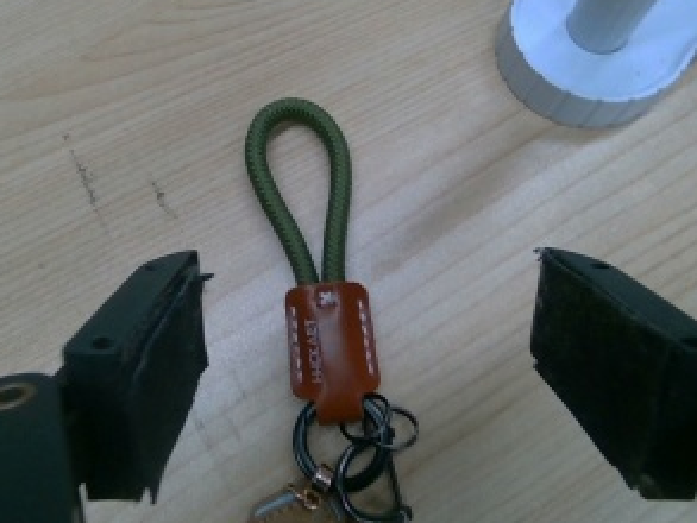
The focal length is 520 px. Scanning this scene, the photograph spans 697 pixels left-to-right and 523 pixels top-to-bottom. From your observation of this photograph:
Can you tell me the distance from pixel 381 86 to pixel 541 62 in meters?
0.051

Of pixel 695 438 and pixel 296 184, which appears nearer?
pixel 695 438

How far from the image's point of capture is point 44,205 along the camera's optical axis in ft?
0.549

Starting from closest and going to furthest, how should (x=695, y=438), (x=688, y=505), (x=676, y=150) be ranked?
(x=695, y=438) → (x=688, y=505) → (x=676, y=150)

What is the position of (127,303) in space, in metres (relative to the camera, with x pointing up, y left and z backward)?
(-0.006, 0.034, -0.078)

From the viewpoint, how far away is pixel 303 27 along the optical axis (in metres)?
0.185

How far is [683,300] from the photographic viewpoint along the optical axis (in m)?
0.165

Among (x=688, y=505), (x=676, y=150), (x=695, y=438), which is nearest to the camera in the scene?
(x=695, y=438)

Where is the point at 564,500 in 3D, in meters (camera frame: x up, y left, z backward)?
(-0.068, -0.061, -0.151)

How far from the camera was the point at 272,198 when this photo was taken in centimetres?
16.4

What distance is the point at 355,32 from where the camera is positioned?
18.4 cm

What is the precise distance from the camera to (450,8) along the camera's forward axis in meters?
0.187

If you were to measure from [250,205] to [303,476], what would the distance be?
0.280 ft

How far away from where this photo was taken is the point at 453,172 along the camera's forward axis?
0.173 m

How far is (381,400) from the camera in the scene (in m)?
0.151

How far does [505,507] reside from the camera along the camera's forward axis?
15.0 cm

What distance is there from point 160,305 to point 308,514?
3.64 inches

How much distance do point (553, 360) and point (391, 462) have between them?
2.64 inches

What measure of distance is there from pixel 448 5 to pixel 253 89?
77 mm

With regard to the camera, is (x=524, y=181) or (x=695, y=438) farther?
(x=524, y=181)

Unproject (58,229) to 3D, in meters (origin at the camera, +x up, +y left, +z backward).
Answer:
(0.011, 0.097, -0.166)

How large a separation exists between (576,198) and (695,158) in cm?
4.2

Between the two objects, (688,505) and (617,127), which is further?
(617,127)
